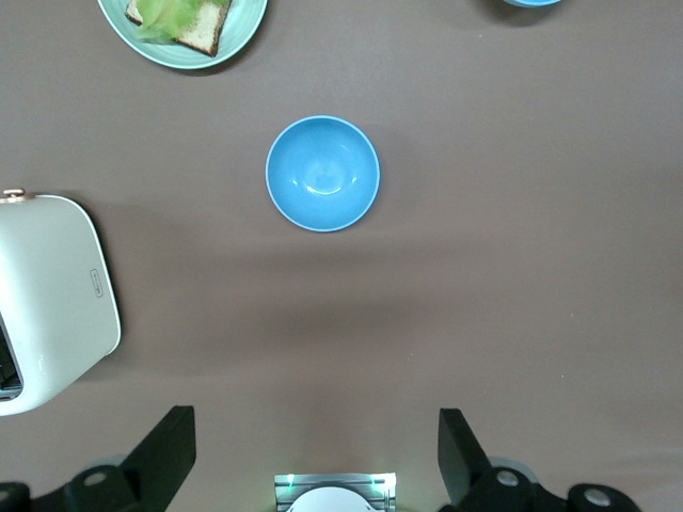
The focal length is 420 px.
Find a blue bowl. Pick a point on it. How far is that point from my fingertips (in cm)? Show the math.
Where the fingertips would meet: pixel (318, 416), depth: about 16.4 cm
Blue bowl: pixel (321, 164), depth: about 52.5 cm
Ahead = object depth - fingertip depth = 52.5 - 16.4 = 36.1 cm
Right of the fingertips: about -1.9 cm
Down from the fingertips: about -18.4 cm
Total distance = sqrt(ahead^2 + right^2 + down^2) = sqrt(36.1^2 + (-1.9)^2 + (-18.4)^2) = 40.6 cm
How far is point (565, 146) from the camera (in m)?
0.530
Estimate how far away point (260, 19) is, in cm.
47.5
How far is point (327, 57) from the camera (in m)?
0.502
